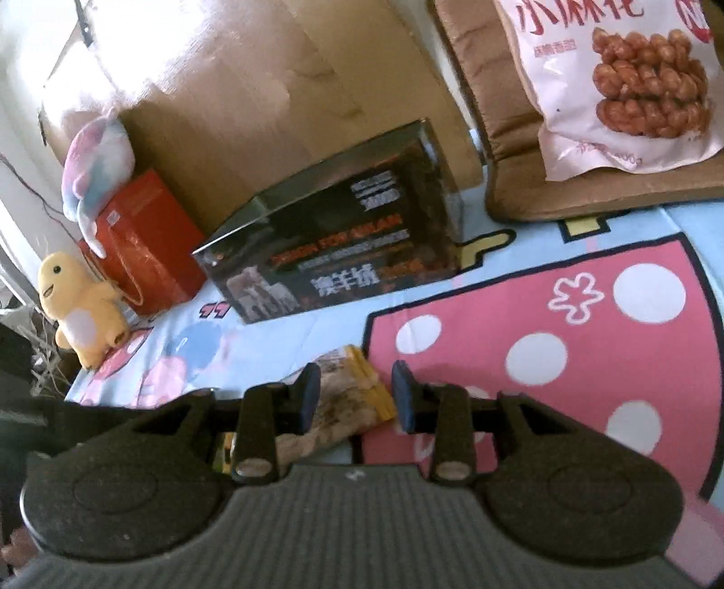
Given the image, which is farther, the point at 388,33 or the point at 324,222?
the point at 388,33

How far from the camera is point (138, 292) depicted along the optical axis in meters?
0.487

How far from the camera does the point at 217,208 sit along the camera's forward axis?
1.563 ft

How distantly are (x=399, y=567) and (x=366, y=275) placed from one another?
193mm

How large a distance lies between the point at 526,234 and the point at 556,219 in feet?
0.079

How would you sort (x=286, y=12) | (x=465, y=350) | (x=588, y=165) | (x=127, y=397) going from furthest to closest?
(x=127, y=397)
(x=286, y=12)
(x=588, y=165)
(x=465, y=350)

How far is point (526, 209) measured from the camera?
0.210m

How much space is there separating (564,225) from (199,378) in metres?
0.306

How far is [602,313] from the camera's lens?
124 mm

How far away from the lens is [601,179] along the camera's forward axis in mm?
182

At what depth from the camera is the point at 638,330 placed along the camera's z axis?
0.346 feet

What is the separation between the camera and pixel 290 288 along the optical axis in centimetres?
25.1

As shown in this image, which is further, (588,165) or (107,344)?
(107,344)

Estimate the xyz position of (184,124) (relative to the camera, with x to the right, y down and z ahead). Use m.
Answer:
(-0.232, -0.228, 0.384)

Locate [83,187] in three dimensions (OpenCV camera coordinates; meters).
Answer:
(-0.372, -0.141, 0.340)

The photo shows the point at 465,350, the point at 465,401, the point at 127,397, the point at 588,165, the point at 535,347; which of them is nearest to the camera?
the point at 465,401

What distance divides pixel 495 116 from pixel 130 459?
349 millimetres

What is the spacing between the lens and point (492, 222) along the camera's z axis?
0.758ft

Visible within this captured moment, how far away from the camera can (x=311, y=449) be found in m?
0.146

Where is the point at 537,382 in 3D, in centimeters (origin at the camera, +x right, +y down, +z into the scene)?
(7.6, 3.8, 12.1)

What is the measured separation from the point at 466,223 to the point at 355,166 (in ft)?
0.364

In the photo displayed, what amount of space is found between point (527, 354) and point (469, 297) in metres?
0.056
